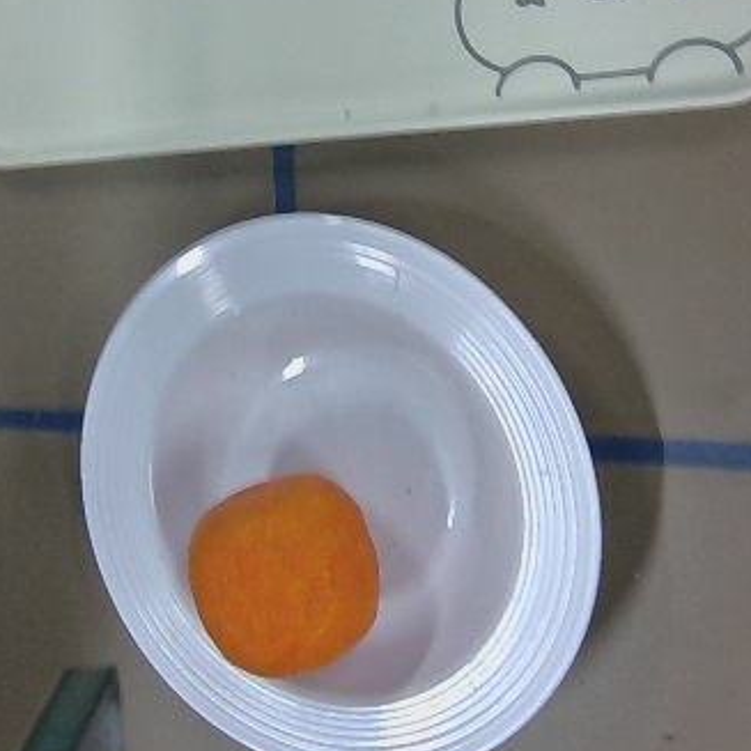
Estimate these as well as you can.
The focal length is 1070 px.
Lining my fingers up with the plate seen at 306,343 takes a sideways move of 3.5 centimeters left.
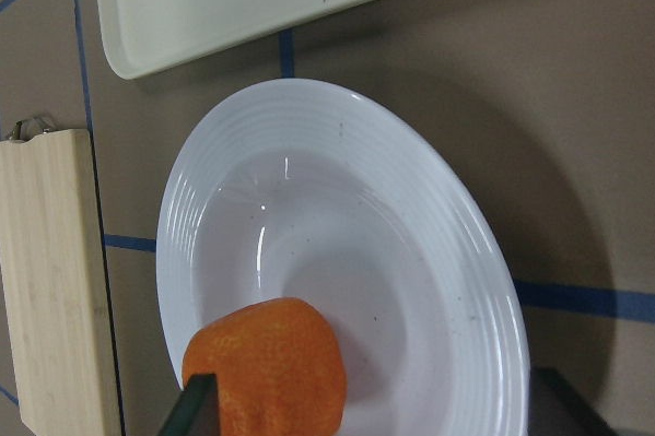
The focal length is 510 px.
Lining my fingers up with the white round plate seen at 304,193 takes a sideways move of 2.6 centimeters left.
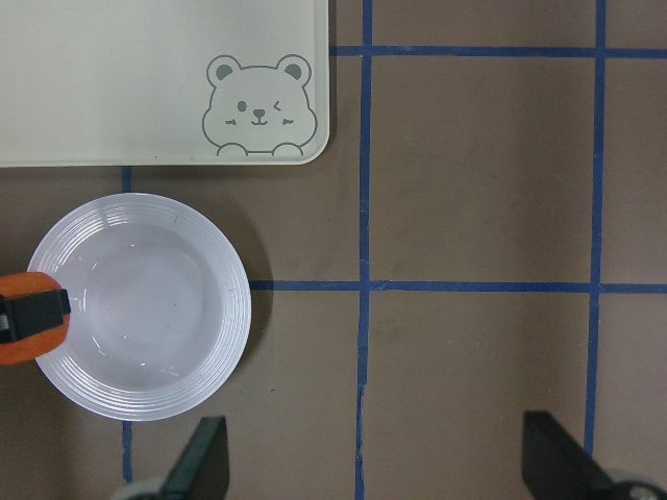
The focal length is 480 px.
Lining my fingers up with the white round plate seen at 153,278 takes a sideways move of 20.0 centimeters left.
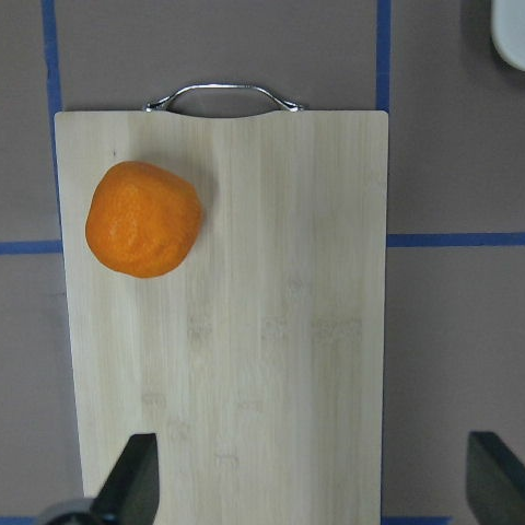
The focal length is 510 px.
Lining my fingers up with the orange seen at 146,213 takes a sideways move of 8.8 centimeters left.
